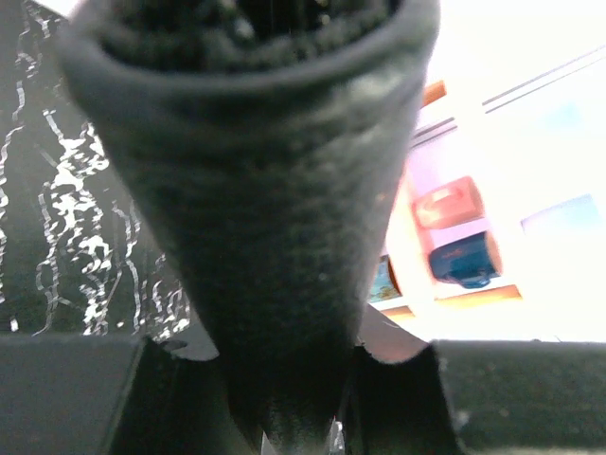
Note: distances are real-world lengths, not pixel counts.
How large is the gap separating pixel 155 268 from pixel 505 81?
746 mm

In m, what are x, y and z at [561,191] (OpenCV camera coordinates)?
(0.454, -0.069, 0.646)

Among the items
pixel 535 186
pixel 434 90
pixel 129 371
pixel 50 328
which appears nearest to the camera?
pixel 129 371

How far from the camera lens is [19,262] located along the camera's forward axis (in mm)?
378

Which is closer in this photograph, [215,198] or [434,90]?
[215,198]

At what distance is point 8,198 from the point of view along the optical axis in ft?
1.271

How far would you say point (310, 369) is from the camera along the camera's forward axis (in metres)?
0.073

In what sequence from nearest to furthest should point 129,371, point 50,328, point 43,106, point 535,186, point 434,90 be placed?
point 129,371 → point 50,328 → point 43,106 → point 434,90 → point 535,186

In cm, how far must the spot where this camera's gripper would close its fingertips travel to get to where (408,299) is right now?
50.2

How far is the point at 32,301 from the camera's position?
376 millimetres

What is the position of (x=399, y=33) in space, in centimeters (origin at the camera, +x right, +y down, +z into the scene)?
(1.0, -2.1, 3.9)

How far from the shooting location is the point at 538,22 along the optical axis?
0.616 meters

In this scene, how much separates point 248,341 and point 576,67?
876 millimetres

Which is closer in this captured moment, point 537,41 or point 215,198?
point 215,198

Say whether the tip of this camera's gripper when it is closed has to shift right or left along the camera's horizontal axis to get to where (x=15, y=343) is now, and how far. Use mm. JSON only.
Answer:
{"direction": "left", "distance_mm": 25}

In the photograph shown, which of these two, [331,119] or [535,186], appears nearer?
[331,119]

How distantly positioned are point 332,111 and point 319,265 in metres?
0.022

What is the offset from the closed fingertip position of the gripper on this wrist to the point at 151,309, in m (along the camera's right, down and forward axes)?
(-0.194, 0.081, 0.320)

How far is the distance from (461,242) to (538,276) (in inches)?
5.09

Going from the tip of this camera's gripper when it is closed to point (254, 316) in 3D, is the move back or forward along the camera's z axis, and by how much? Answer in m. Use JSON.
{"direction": "back", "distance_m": 0.089}

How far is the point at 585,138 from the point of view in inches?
22.37

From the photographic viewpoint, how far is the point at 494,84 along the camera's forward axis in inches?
29.43

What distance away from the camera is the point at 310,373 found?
74 millimetres

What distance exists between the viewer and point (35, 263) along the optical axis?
388 millimetres

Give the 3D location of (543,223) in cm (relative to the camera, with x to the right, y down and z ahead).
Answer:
(38.0, -1.2, 58.2)

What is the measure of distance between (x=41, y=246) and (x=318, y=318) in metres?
0.442
